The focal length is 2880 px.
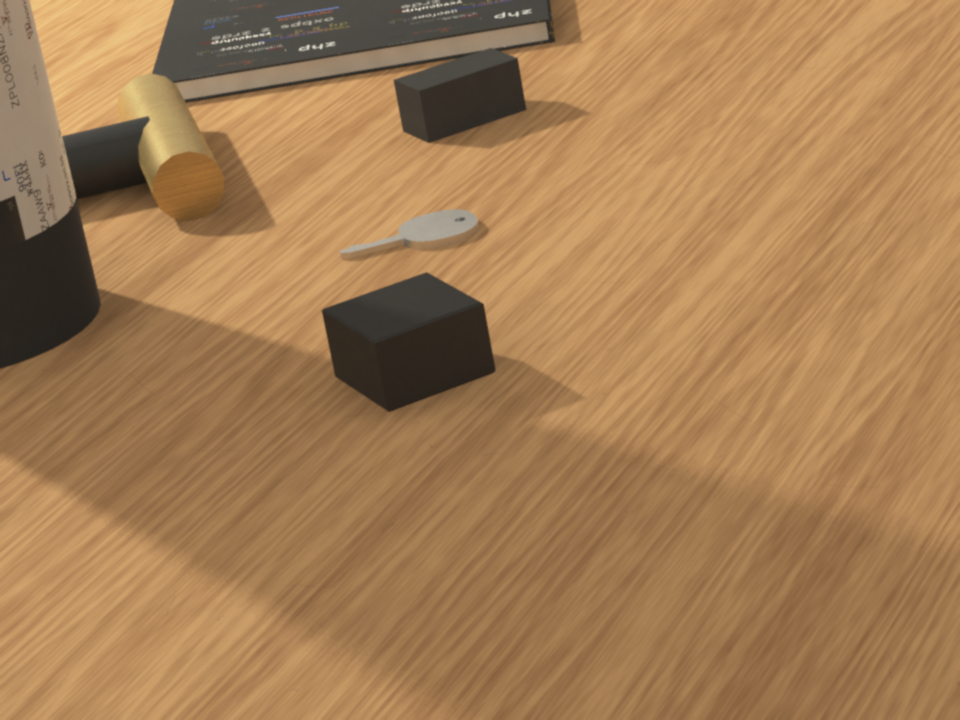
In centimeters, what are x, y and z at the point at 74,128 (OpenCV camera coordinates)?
(-16.8, -9.6, 119.7)

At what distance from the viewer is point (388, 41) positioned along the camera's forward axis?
120.0cm

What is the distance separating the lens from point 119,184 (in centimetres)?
110.4

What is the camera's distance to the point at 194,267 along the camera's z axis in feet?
3.352

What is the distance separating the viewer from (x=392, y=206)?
104.5 centimetres

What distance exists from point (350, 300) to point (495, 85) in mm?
232

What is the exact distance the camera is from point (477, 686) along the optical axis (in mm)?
716

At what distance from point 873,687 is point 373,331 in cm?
24.4

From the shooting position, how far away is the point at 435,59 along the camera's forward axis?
3.928 ft

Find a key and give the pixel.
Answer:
[424,233]

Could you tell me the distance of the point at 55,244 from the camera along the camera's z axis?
0.968 m

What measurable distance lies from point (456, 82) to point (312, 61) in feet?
0.380

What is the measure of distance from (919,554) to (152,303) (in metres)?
0.349

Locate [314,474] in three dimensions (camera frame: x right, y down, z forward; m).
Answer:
(-0.049, 0.034, 0.846)

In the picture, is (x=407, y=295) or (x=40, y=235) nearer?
(x=407, y=295)

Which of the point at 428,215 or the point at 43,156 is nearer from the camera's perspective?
the point at 43,156

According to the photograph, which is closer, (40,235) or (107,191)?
(40,235)

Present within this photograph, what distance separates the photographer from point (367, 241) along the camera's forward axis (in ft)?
3.335

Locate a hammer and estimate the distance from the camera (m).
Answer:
[149, 152], 1.079 m
